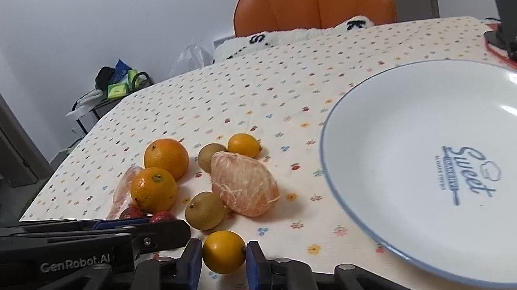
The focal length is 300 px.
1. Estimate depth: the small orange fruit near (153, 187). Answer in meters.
Around 0.229 meters.
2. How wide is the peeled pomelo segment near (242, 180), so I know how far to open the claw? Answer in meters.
The peeled pomelo segment near (242, 180): about 0.038 meters.
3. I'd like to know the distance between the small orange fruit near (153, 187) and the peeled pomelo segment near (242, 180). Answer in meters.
About 0.074 meters.
